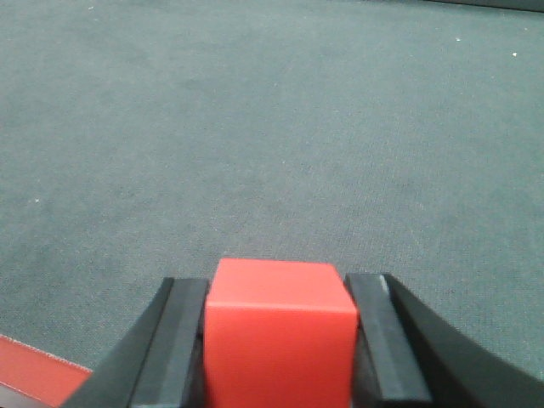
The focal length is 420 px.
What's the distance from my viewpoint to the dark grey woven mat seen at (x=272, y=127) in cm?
Approx. 55.3 cm

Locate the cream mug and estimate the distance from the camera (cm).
I don't see the cream mug anywhere in the frame.

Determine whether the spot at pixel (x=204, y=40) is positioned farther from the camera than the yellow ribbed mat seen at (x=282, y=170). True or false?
This image doesn't seem to have a yellow ribbed mat in it.

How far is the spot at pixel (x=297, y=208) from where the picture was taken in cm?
Approx. 44.2 cm

